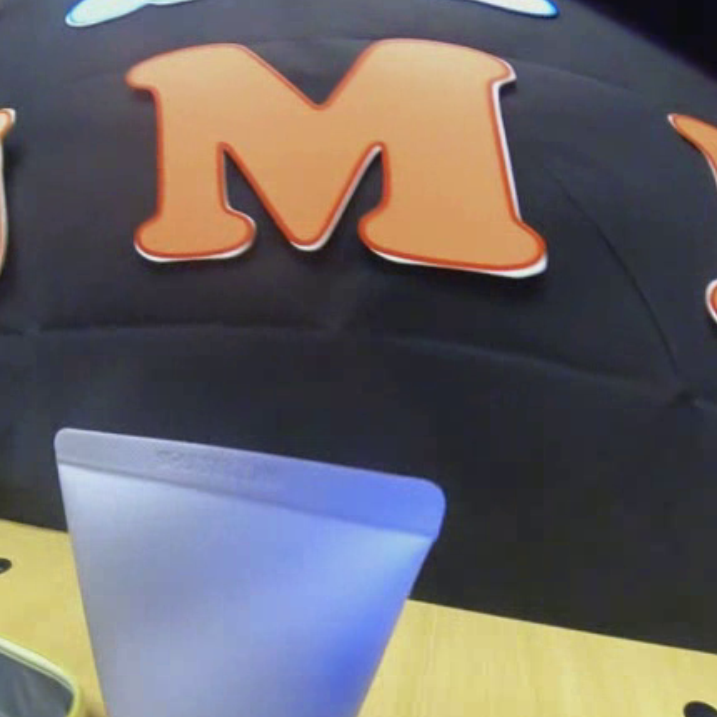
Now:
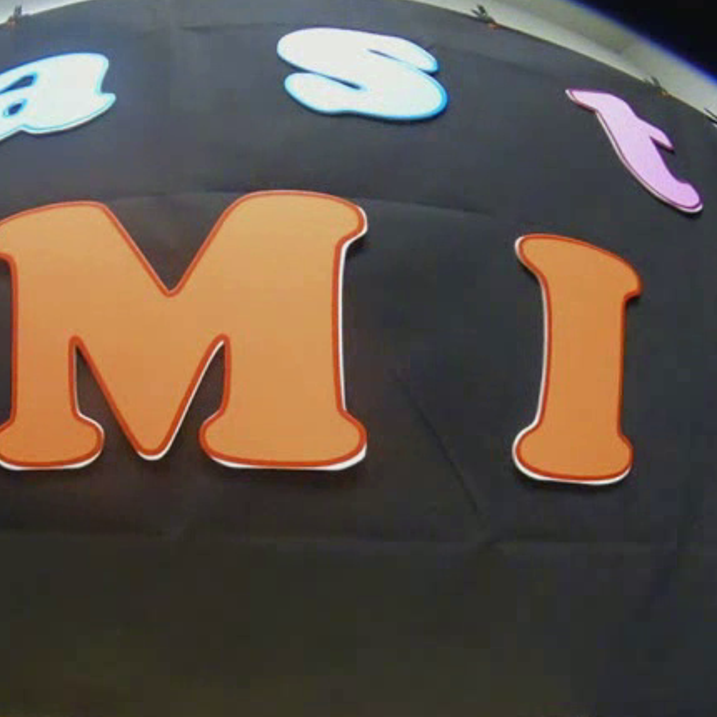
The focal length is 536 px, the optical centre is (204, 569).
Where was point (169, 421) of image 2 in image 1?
[325, 213]
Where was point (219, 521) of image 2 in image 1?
[382, 318]
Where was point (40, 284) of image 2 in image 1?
[184, 104]
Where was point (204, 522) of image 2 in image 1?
[365, 318]
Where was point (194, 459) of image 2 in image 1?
[353, 253]
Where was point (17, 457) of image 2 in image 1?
[163, 249]
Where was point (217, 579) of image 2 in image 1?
[377, 392]
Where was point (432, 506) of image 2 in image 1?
[620, 338]
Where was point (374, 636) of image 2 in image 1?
[548, 486]
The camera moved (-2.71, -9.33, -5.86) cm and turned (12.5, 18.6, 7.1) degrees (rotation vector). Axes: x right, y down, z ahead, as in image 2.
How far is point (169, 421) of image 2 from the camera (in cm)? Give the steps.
In image 1: (325, 213)
Lens distortion: too large to triangulate
Estimated depth: about 46.6 cm
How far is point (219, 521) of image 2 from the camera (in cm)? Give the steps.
In image 1: (382, 318)
Lens distortion: too large to triangulate
Estimated depth: about 50.3 cm
